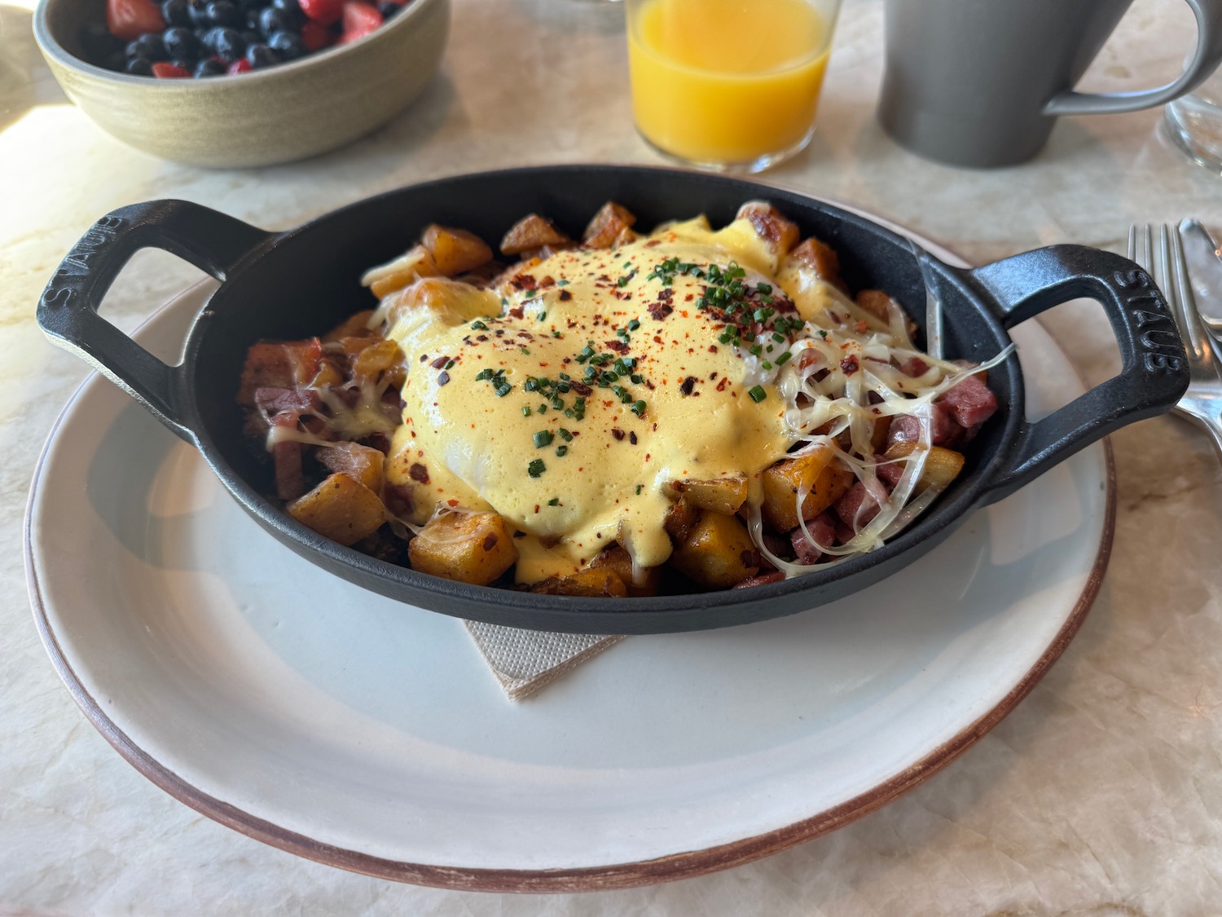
- i need the depth for the white ceramic plate
A: 25.0 centimeters
B: 98.3 centimeters
C: 49.6 centimeters
- A
- I'd like the distance from the camera to the diced ham @ x=279, y=367.
A: 29.3 centimeters
B: 53.3 centimeters
C: 96.9 centimeters
D: 176.1 centimeters
- A
- Tell me how far into the scene the beige cloth napkin sits, measured from the camera.
A: 12.1 centimeters
B: 26.2 centimeters
- B
- Is the crispy potato cube @ x=464, y=548 more than 33 centimeters from where the picture was taken?
A: Yes
B: No
- B
